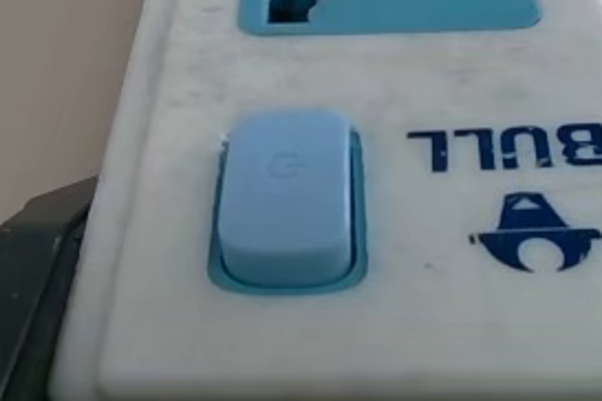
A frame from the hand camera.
Q: Give me the width of the blue rocker switch at <287, 166>, please.
A: roughly 1.1 centimetres
Q: What's the range from the camera to the power strip at <420, 298>?
A: roughly 6.7 centimetres
Q: How far does the blue rocker switch at <287, 166> lie from the point of view of this shot?
A: roughly 7.3 centimetres
